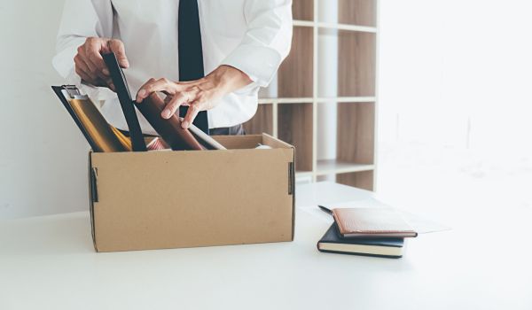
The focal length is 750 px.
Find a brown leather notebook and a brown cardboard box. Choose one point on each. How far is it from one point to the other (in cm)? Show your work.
Brown leather notebook: at (371, 223), depth ≈ 135.3 cm
Brown cardboard box: at (193, 196), depth ≈ 134.1 cm
Gap across the image ≈ 32.3 cm
Depth gap = 135.3 − 134.1 = 1.2 cm
Total distance = √(gap across the image² + depth gap²) = √(32.3² + 1.2²) = 32.3 cm
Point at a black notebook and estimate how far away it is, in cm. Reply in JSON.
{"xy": [360, 244], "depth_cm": 131.1}
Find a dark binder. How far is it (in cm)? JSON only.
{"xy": [125, 102], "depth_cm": 128.4}
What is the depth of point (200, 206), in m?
1.350
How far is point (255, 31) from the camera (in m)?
1.744
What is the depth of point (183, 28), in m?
1.930
